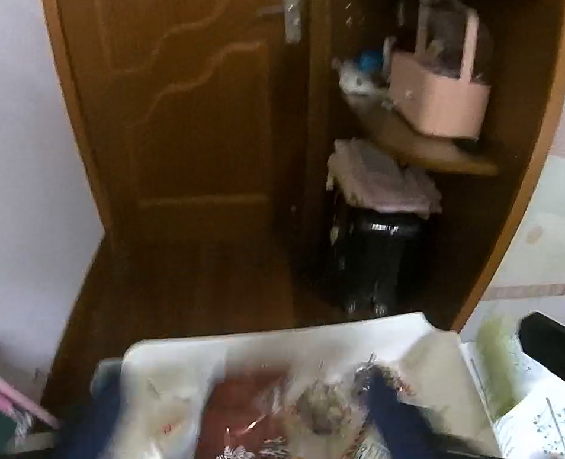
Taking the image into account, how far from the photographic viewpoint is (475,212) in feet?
2.72

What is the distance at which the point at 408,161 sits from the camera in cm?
71.7

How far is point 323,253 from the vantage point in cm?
141.8

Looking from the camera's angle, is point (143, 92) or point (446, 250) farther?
point (143, 92)

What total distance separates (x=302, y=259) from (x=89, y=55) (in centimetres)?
110.9

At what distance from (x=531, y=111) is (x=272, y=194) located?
1.01m

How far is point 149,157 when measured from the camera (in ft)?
4.22

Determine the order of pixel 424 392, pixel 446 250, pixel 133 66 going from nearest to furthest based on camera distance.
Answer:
pixel 424 392
pixel 446 250
pixel 133 66

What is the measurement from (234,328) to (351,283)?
42.3 cm

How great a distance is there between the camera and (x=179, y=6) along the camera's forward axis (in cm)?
95.2

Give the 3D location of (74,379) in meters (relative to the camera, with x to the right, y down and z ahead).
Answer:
(-0.690, 0.489, 0.998)

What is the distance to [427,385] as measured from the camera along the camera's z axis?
344 millimetres

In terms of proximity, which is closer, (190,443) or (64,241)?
(190,443)

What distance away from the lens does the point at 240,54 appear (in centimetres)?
107.6

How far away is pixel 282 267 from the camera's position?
4.651 ft

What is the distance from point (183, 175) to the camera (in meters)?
1.34

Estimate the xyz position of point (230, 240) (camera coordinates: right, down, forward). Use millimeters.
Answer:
(-218, 47, 1529)

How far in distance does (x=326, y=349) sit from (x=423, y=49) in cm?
87.3

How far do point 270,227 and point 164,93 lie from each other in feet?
2.27

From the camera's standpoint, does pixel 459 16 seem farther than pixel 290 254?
No

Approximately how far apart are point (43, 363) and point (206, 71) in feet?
3.52

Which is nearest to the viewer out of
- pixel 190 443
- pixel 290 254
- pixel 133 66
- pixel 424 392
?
pixel 190 443

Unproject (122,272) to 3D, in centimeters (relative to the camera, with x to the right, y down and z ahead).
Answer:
(-64.5, 16.4, 137.2)
